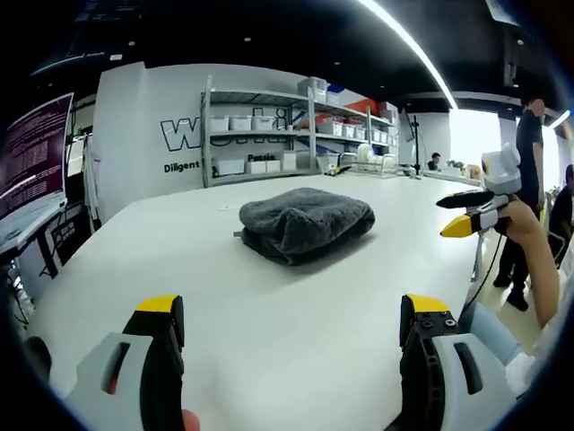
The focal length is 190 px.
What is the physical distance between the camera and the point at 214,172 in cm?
236.4

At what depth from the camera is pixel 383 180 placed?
45.05 inches

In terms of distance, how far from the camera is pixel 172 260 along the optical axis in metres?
0.261

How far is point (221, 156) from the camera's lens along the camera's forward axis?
2.625 m

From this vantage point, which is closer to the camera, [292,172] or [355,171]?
[355,171]

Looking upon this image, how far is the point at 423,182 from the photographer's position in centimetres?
108.4

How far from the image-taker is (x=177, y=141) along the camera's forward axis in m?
2.197

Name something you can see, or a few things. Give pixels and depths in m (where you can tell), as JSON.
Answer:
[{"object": "white bench", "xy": [269, 314], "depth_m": 0.167}, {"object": "long metal shelf", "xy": [278, 134]}, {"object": "person", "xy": [530, 180]}]

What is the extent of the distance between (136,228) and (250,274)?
0.423 metres

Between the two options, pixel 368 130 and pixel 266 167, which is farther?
pixel 368 130

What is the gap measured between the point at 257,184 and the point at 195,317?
96.1 centimetres

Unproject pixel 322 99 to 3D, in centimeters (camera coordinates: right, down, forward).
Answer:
(52.7, -192.0, 271.7)

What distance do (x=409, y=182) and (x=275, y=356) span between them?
4.152ft

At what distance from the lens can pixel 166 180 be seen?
2235 mm

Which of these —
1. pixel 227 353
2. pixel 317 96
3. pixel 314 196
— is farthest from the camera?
pixel 317 96

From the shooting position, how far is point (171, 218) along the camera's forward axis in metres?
0.486

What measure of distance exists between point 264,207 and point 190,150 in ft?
8.644

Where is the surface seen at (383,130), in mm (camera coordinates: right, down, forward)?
(2691, -2443, 4671)
